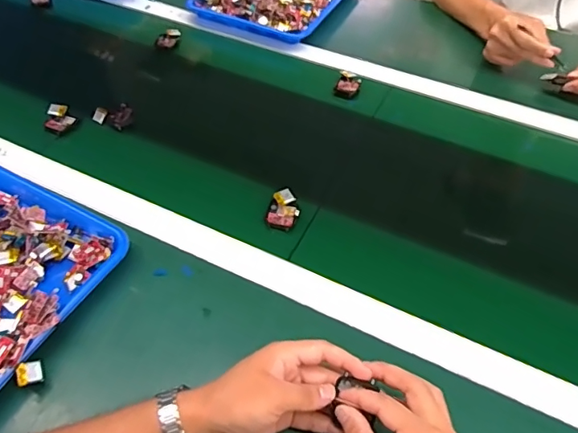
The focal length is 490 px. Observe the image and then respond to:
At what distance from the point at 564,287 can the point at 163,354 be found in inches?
35.46

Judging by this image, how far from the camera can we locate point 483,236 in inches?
44.86

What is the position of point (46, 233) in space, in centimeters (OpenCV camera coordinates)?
(-26.8, 1.8, 53.1)

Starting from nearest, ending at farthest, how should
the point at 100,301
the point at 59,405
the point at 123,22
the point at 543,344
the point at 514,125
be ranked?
the point at 59,405
the point at 100,301
the point at 543,344
the point at 514,125
the point at 123,22

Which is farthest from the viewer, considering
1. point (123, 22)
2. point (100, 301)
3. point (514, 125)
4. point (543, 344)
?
point (123, 22)

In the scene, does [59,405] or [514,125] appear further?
[514,125]

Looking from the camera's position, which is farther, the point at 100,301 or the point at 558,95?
the point at 558,95

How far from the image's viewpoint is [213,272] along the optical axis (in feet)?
1.727

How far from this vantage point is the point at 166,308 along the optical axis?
0.506 metres

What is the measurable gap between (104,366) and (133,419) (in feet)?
0.347

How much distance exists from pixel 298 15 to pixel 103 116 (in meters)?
0.391

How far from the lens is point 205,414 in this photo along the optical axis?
379 millimetres

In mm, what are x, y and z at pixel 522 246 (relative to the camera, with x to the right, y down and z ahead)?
(511, 64, 1097)

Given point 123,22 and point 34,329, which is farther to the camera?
point 123,22

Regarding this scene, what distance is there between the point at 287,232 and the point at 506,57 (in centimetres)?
48.4

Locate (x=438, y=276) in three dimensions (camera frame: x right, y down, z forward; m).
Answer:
(0.183, 0.074, 0.615)

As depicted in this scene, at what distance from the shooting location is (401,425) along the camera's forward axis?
0.365 meters

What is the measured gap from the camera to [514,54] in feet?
2.538

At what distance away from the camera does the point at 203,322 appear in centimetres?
50.3

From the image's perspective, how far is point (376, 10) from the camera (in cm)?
98.5

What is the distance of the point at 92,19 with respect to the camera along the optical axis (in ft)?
3.180

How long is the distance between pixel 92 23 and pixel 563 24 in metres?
0.929

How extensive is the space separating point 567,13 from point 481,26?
7.88 inches
